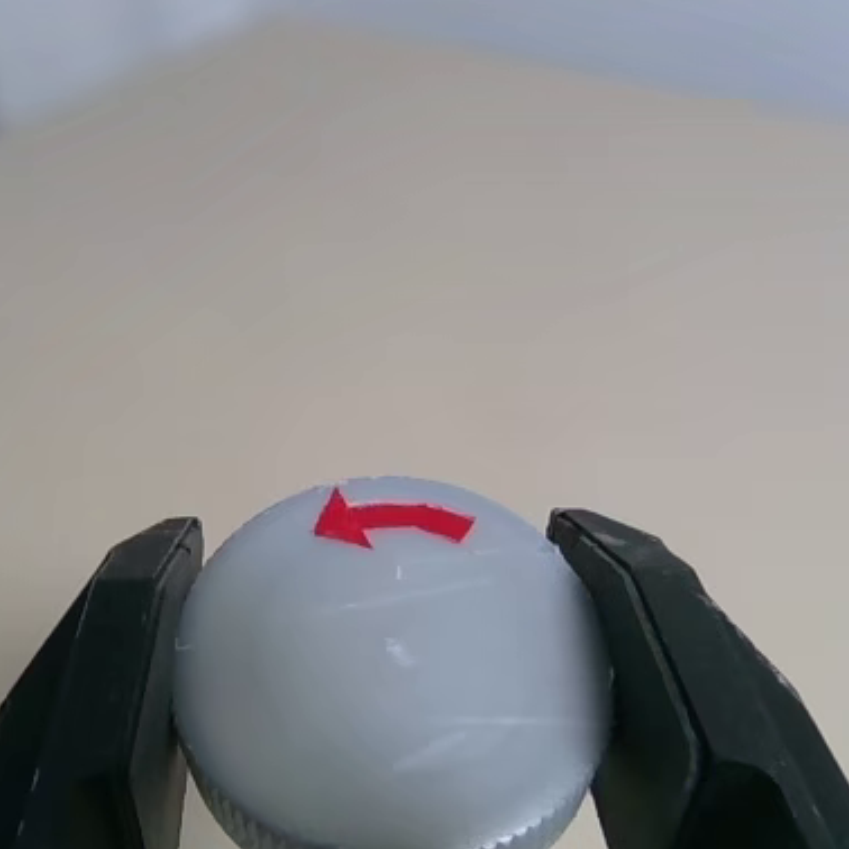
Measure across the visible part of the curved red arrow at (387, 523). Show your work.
Actual size ≈ 1.9 cm
Endpoints: (319, 512), (465, 537)
Size in the image = √((465 − 319)² + (537 − 512)²) = 148 px
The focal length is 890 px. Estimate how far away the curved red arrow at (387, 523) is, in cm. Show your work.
Depth = focal length × actual size ÷ size in the image = 890 × 1.9 ÷ 148 = 11.4 cm
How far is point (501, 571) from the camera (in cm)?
10.8
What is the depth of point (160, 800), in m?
0.09
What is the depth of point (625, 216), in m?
0.70
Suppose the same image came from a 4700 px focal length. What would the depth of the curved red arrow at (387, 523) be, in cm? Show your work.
Depth = focal length × actual size ÷ size in the image = 4700 × 1.9 ÷ 148 = 60.3 cm
